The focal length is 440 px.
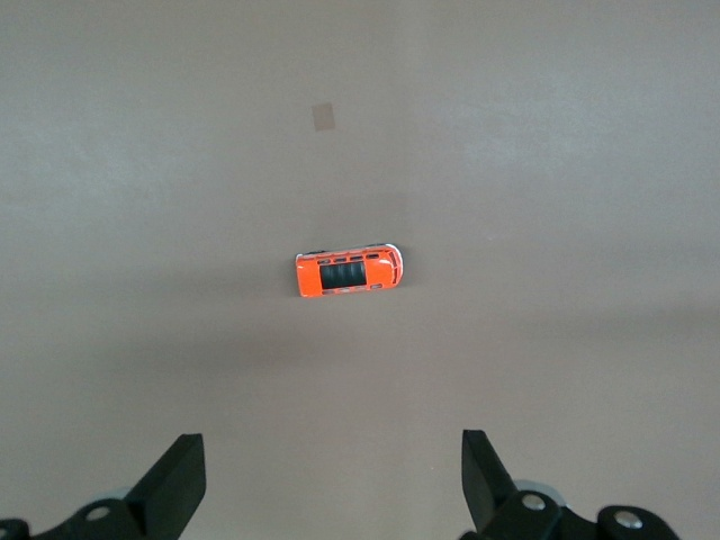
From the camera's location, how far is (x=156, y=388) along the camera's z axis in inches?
22.45

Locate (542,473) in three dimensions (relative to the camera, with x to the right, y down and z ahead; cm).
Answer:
(24.4, 27.0, 58.9)

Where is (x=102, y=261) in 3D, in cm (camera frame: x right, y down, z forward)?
(-32.3, -1.7, 53.7)

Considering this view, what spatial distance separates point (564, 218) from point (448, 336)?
0.200 meters

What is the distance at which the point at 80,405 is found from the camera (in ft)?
1.889

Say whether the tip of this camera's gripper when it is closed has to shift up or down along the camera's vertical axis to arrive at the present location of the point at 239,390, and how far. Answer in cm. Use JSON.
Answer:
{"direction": "down", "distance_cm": 9.0}

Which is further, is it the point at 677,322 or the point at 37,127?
the point at 677,322

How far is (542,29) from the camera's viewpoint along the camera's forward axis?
48.0 cm

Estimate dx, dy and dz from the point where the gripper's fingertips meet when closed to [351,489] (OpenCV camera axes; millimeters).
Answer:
(-6, 234, 433)

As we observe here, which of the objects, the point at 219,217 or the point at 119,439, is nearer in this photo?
the point at 219,217

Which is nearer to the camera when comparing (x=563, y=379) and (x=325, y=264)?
(x=325, y=264)

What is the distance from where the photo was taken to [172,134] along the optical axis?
19.92 inches

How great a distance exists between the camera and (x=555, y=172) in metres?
0.510

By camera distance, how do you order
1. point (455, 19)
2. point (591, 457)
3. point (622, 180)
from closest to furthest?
point (455, 19), point (622, 180), point (591, 457)

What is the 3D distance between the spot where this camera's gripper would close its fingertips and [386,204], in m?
0.386

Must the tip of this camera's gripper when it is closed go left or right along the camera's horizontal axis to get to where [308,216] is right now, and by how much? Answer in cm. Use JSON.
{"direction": "left", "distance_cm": 5.5}

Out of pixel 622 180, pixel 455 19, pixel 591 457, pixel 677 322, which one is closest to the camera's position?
pixel 455 19

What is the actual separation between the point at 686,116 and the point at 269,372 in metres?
0.585

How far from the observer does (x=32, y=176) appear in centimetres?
51.7

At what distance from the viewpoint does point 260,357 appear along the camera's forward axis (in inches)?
22.03

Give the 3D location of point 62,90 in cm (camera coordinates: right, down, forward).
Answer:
(-34.7, -21.2, 49.8)

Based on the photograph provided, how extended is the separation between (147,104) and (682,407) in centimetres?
76.7

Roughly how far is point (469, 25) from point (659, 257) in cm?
35.7

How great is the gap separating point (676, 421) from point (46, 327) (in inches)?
32.72

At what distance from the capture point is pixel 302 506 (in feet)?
1.979

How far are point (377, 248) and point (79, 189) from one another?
1.199 feet

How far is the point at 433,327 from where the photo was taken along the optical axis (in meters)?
0.549
